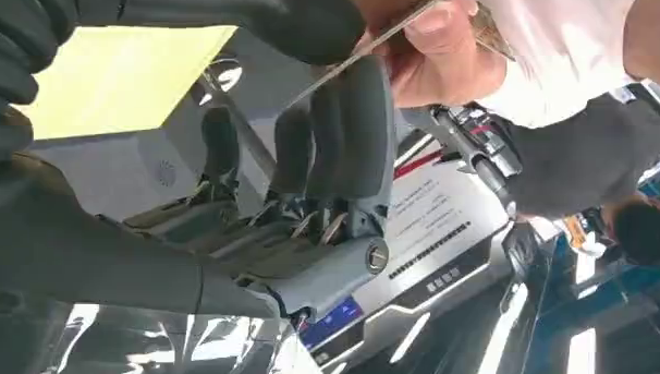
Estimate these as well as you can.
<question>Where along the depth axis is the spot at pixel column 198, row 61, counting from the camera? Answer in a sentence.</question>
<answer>In camera coordinates, the spot at pixel column 198, row 61 has a depth of 67.8 cm.</answer>
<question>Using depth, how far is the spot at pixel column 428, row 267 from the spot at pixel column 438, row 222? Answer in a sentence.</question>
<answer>Taking depth into account, the spot at pixel column 428, row 267 and the spot at pixel column 438, row 222 are 71.6 cm apart.</answer>
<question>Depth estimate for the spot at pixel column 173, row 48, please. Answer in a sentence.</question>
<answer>The distance from the camera to the spot at pixel column 173, row 48 is 62.0 cm.</answer>
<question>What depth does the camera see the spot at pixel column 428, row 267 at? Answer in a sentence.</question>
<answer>The camera is separated from the spot at pixel column 428, row 267 by 738.3 cm.</answer>
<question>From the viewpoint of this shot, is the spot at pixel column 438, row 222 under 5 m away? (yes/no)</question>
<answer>No</answer>
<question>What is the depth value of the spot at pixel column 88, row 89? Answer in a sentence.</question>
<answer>The distance from the camera to the spot at pixel column 88, row 89 is 58.3 cm.</answer>
